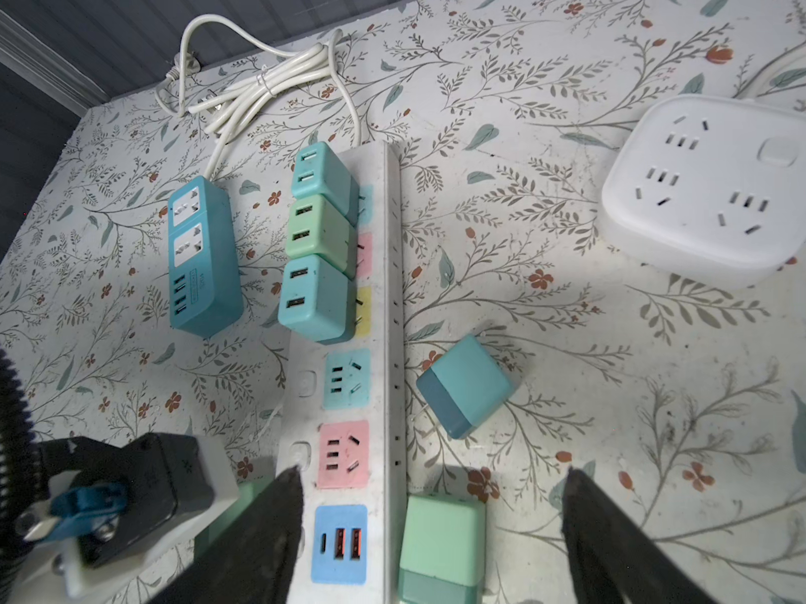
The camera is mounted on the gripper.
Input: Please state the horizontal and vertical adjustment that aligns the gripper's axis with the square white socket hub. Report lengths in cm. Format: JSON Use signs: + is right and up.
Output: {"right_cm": 16.0, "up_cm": 5.5}
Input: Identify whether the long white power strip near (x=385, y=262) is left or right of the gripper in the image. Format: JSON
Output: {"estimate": "left"}
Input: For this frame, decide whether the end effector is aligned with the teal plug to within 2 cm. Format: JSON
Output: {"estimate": false}
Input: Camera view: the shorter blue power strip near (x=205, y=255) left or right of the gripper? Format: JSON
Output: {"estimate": "left"}
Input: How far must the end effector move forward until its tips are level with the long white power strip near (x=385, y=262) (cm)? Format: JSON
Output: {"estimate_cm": 16.4}
